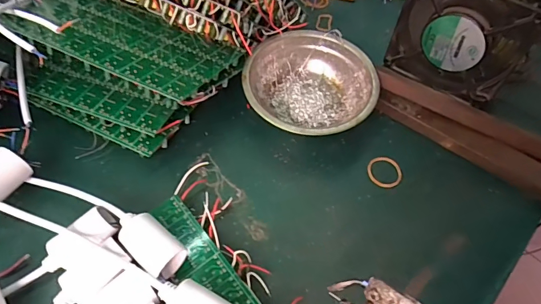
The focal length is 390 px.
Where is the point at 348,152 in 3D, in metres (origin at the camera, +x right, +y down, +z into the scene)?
(0.075, 0.000, 0.378)

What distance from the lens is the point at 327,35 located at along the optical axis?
0.41 metres

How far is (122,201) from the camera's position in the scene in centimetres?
32.6

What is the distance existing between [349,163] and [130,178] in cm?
20.1

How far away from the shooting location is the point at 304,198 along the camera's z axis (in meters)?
0.35

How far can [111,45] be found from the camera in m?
0.34

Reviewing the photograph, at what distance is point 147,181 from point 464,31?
12.84 inches

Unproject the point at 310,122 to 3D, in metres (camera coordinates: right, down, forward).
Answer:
(0.040, -0.029, 0.394)

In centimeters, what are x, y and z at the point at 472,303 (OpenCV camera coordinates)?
(15.2, 11.3, 29.5)

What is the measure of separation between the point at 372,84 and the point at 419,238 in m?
0.15

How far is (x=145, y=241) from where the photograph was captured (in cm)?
27.8

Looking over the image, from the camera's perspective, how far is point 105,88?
36.0 centimetres

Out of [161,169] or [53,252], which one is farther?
[161,169]

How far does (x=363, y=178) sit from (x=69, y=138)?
0.917 feet

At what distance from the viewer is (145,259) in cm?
27.3

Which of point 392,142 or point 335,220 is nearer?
point 335,220

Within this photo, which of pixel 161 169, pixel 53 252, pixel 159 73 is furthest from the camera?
pixel 161 169

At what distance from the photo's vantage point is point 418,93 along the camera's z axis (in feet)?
1.29

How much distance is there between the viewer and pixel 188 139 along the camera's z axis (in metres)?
0.38

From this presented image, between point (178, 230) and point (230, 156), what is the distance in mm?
91

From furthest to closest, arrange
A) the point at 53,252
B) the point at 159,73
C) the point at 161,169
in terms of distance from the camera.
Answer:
the point at 161,169, the point at 159,73, the point at 53,252

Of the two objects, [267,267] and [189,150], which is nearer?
[267,267]

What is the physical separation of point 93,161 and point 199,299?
0.17 meters
